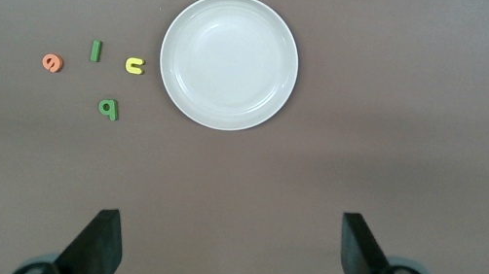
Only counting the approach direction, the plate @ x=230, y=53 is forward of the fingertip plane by 16.0 inches.
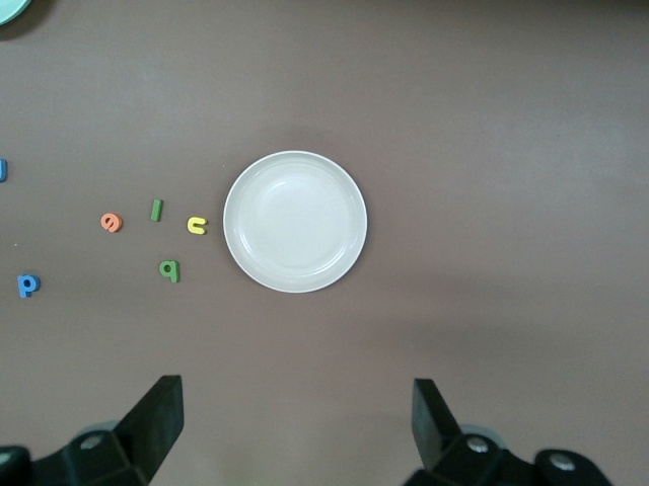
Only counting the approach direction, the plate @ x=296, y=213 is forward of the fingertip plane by 15.9 inches.
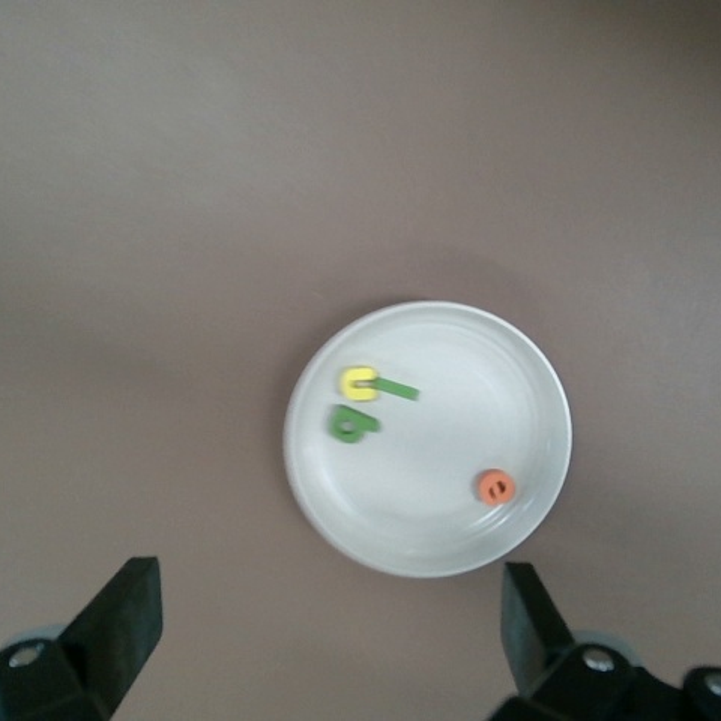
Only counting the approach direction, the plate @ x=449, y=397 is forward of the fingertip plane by 10.1 inches.
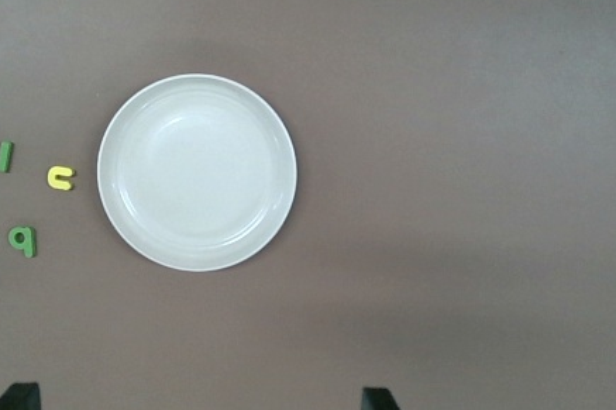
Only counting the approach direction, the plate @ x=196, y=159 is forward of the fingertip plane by 16.0 inches.
